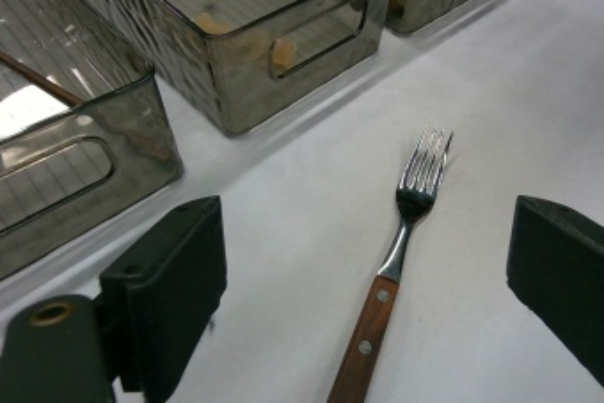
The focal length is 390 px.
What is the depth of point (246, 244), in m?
0.211
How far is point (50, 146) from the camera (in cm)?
15.6
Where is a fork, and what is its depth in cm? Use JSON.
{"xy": [416, 189], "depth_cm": 24.0}
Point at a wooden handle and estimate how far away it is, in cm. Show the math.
Location: (361, 352)
Opposite edges: (352, 338), (379, 347)
Size in pixels = sqrt((379 - 352)**2 + (347 - 338)**2) = 28 px
Real size ~ 1.3 cm
Depth = focal length * real size / size in pixels = 390 * 1.3 / 28 = 18.1 cm
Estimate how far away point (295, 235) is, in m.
0.217
